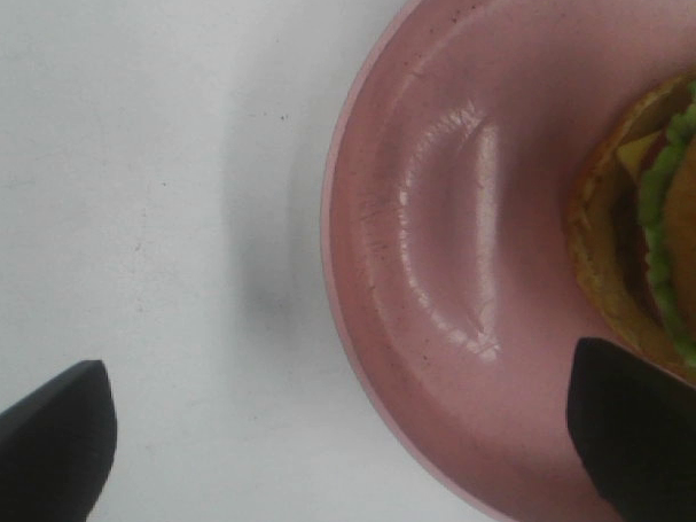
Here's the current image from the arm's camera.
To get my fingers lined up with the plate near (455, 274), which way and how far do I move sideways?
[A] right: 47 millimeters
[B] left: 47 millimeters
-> [A] right: 47 millimeters
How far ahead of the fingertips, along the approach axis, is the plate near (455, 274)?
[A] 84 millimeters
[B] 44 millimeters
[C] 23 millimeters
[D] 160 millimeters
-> [A] 84 millimeters
